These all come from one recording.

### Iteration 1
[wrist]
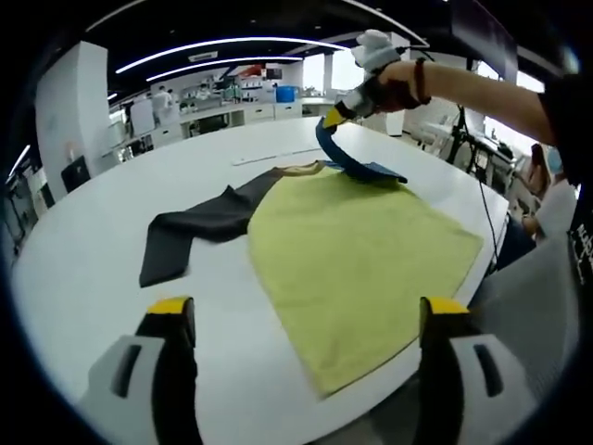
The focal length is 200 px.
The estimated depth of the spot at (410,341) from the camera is 15.7 centimeters.
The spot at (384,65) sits 20.8 centimeters from the camera.
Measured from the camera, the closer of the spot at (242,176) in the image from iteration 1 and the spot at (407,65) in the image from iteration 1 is the spot at (407,65) in the image from iteration 1.
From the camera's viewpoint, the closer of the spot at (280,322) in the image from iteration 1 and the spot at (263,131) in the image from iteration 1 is the spot at (280,322) in the image from iteration 1.

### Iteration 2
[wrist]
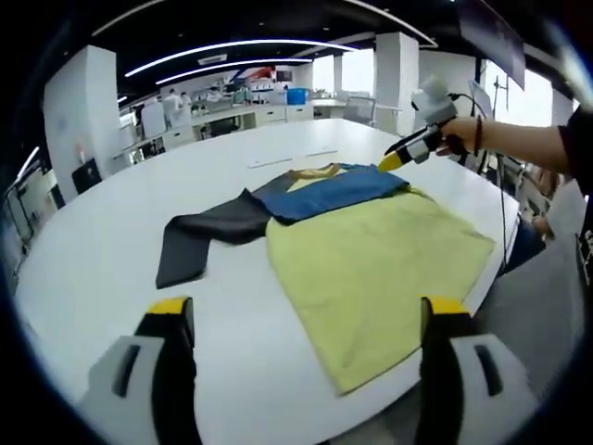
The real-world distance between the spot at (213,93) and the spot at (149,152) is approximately 405.8 centimeters.
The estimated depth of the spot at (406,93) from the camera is 333.9 centimeters.

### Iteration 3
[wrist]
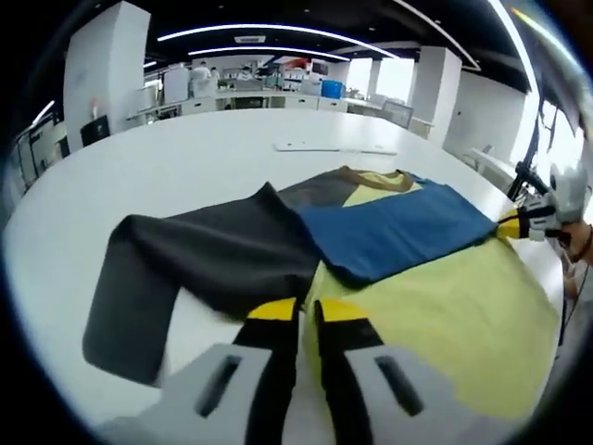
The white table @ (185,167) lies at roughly 27.2 centimeters from the camera.
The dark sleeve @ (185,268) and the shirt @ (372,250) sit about 15.2 centimeters from each other.
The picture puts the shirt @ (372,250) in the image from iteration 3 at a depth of 16.3 centimeters.
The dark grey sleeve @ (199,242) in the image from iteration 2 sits 29.1 centimeters from the camera.
